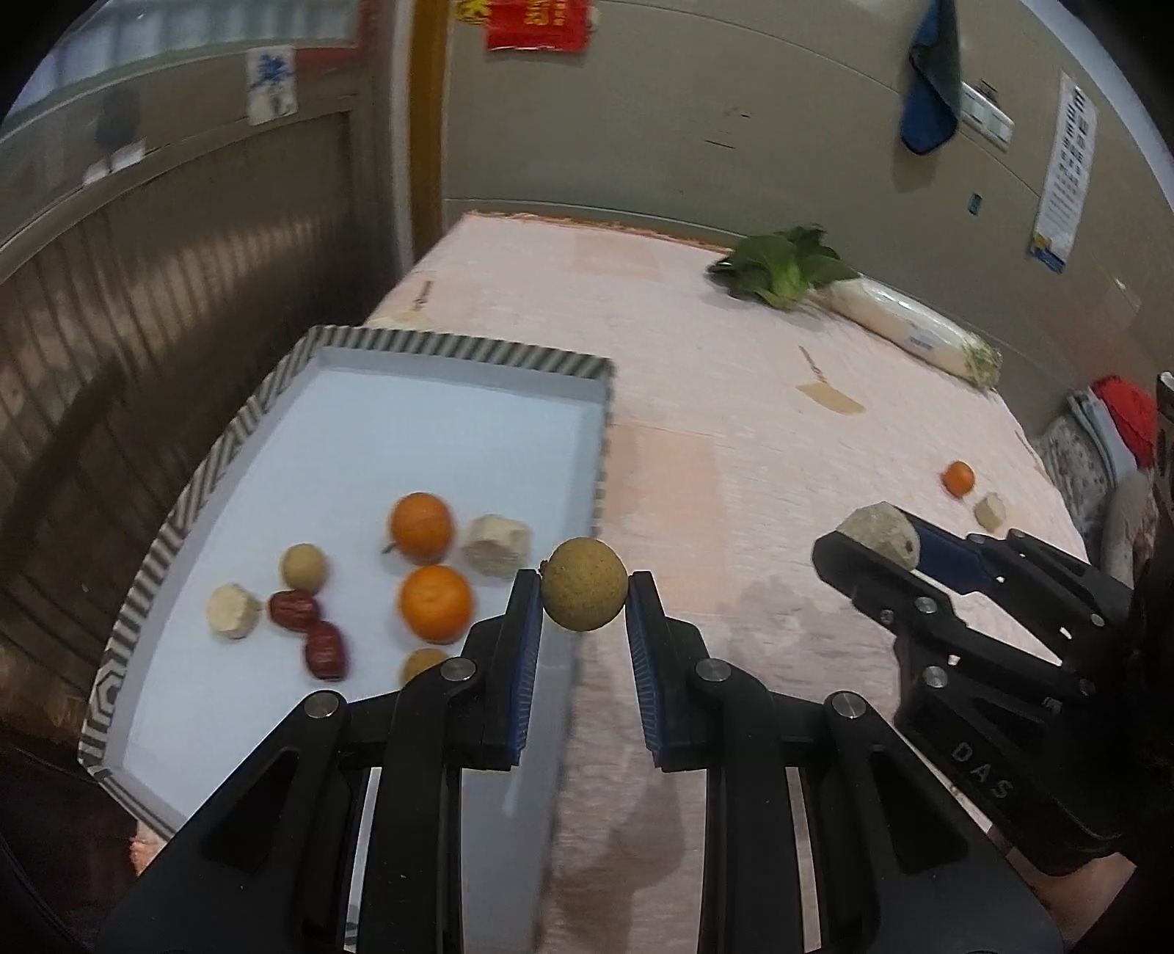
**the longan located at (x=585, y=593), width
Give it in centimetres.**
2.2 centimeters

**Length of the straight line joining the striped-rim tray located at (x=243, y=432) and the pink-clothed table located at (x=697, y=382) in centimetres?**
33.1 centimeters

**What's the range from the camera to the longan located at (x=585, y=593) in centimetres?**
10.8 centimeters

